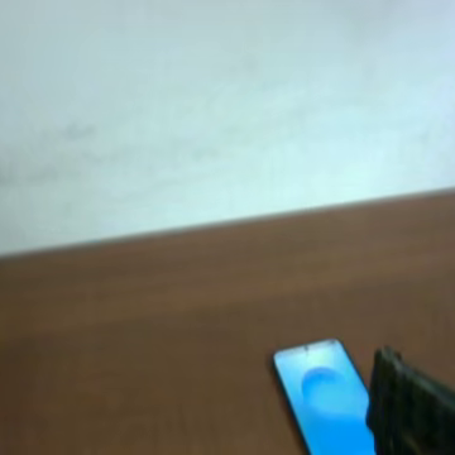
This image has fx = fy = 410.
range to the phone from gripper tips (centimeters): 34.1
